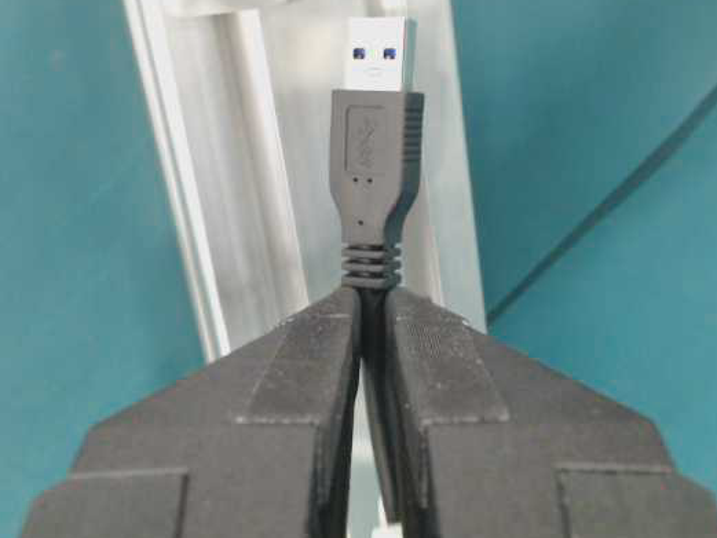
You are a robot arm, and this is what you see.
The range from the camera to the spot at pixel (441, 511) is 8.0 cm.
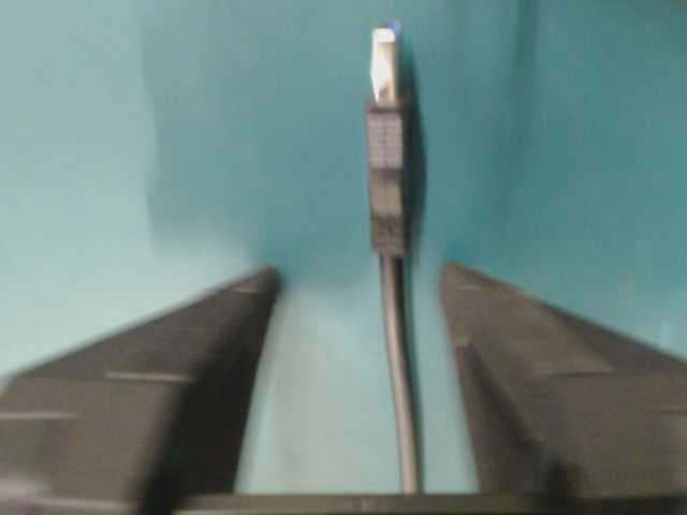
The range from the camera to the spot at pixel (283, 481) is 18.6 cm.
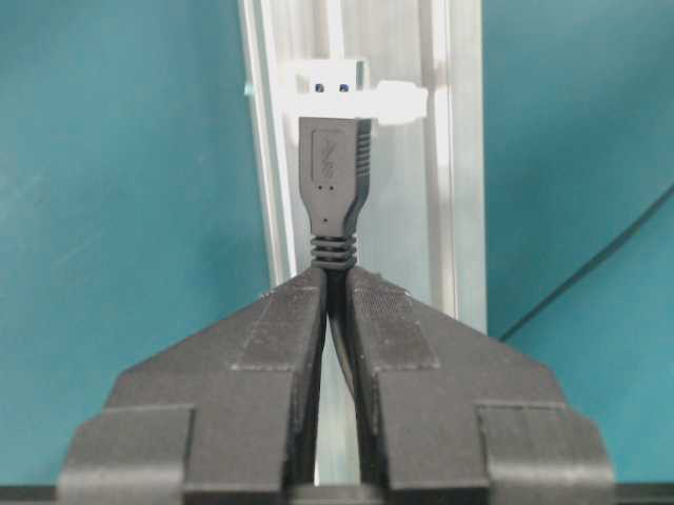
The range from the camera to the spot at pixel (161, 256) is 19.9 cm.
